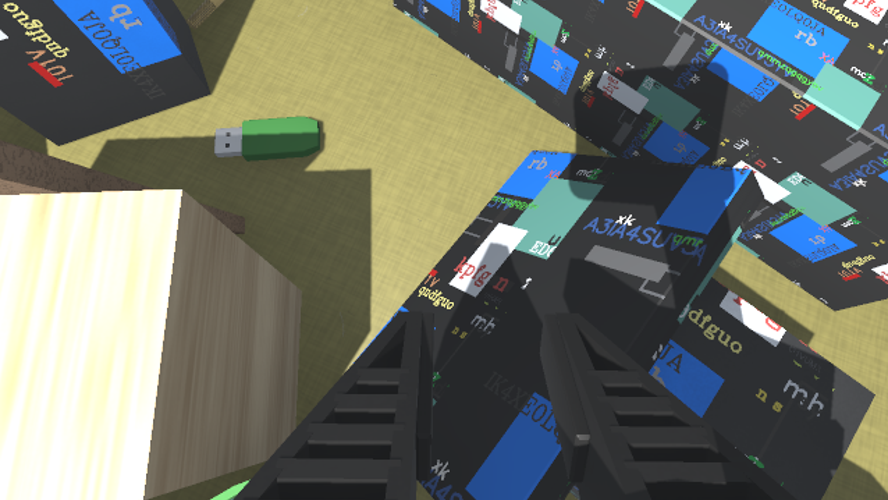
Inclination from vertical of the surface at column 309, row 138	79 deg
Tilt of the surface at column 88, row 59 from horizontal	90 deg
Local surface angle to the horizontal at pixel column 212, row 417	90 deg
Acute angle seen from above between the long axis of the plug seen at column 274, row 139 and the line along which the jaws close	6 deg
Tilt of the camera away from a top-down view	15 deg
